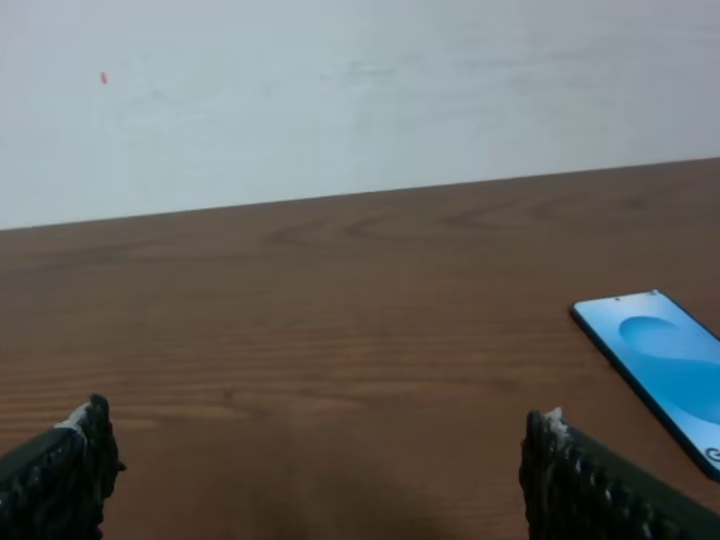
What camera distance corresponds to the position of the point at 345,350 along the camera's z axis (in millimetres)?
367

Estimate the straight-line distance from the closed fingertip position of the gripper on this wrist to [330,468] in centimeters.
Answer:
20.1

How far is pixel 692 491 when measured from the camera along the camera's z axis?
0.865 ft

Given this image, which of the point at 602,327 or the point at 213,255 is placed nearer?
the point at 602,327

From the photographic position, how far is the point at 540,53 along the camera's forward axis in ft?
1.845

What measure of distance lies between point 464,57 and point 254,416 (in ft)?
1.474

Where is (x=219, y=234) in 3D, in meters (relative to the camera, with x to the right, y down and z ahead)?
(-0.159, -0.040, 0.540)

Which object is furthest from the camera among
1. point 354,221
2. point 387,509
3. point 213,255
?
point 354,221

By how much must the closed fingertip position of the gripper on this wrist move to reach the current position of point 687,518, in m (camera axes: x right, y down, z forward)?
(0.049, -0.003, -0.031)

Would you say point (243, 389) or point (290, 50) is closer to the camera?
point (243, 389)

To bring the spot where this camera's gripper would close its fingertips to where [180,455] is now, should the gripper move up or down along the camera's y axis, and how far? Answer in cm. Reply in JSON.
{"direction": "down", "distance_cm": 7.9}

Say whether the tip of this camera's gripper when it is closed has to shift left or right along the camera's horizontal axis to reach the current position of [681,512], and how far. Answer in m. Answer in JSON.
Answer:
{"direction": "right", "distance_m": 0.049}

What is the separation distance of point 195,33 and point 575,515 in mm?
554

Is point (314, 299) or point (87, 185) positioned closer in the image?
point (314, 299)

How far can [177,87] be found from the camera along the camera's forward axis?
52.8 cm

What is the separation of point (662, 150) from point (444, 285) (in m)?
0.410

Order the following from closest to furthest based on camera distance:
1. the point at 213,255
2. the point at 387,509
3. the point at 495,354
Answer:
the point at 387,509, the point at 495,354, the point at 213,255

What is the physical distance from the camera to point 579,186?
0.601 meters

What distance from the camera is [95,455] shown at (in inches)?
3.55

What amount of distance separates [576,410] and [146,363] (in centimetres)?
30.2

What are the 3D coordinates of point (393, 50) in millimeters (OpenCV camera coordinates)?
(36, -241, 538)

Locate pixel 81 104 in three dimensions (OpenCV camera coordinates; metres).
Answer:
(-0.314, -0.187, 0.523)

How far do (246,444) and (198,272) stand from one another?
0.224 m

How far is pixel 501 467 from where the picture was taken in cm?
27.8

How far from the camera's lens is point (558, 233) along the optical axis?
50.6cm

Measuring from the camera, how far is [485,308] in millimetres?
404

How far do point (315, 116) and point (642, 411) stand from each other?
430 millimetres
